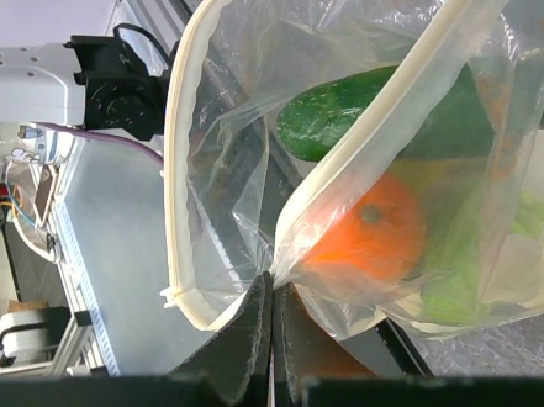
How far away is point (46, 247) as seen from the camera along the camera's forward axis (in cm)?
107.8

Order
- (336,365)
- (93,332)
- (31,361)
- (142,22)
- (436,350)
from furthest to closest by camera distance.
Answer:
(31,361) > (93,332) > (142,22) > (436,350) > (336,365)

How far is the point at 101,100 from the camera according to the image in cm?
45.4

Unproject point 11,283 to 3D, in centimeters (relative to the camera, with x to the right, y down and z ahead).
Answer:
(-219.9, 67.4, 406.7)

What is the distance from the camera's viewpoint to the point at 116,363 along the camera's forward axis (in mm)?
750

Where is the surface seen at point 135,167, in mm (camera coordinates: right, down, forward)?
(-197, -52, 701)

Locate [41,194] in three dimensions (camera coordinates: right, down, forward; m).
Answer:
(-0.492, -0.019, 1.034)

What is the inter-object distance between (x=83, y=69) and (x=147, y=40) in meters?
0.240

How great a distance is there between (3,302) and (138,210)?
13.479ft

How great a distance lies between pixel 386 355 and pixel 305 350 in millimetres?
309

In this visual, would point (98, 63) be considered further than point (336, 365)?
Yes

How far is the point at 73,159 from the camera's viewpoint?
882 millimetres

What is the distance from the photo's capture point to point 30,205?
120.6cm

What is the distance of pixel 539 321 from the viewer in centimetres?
28.6

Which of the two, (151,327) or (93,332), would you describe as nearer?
(151,327)

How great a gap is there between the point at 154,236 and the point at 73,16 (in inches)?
14.43

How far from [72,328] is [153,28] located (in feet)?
1.712

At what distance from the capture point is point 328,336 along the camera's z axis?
0.096 m

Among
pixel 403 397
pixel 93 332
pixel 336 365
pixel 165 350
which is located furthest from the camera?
pixel 93 332

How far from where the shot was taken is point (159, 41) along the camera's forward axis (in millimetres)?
646

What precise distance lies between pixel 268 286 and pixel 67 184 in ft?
2.866

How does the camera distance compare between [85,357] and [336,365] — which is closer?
[336,365]

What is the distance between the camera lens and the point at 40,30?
2.398ft
